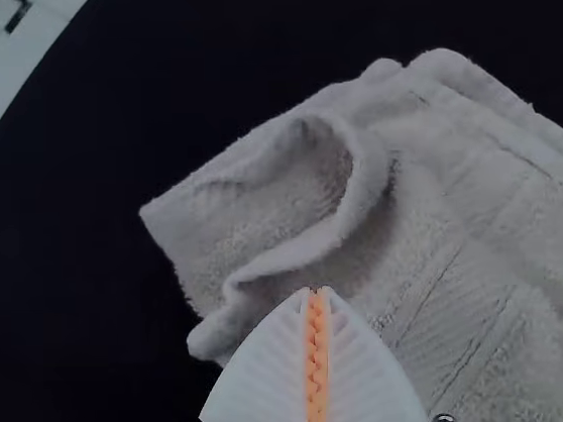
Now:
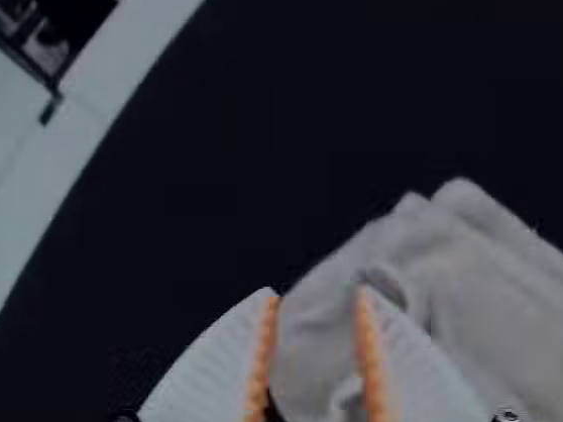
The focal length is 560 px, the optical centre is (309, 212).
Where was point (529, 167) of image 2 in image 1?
[521, 37]
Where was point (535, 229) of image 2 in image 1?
[530, 105]
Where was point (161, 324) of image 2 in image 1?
[101, 218]
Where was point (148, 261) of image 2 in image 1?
[93, 152]
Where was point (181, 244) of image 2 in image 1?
[127, 130]
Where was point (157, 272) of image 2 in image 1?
[101, 161]
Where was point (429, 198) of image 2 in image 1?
[403, 64]
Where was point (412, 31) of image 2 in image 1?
out of view
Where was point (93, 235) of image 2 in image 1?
[42, 131]
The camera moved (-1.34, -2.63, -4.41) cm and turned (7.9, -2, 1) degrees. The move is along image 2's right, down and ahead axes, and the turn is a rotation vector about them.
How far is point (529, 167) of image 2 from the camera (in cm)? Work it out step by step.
Match in image 1: (521, 37)
Lens distortion: too large to triangulate
Depth ~ 27.6 cm
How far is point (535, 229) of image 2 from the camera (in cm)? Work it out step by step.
Match in image 1: (530, 105)
Lens distortion: too large to triangulate
Depth ~ 25.6 cm
